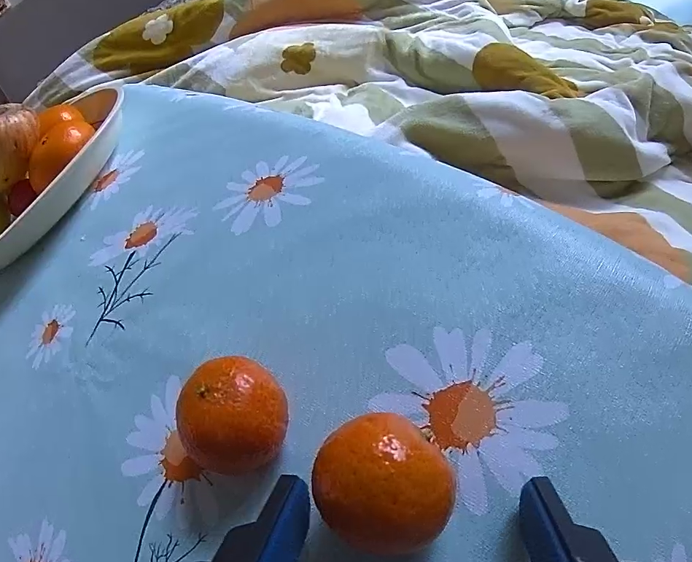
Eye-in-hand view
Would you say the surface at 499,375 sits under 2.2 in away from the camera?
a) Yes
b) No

b

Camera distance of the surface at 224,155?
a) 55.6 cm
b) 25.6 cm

b

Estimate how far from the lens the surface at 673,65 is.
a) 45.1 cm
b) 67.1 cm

a

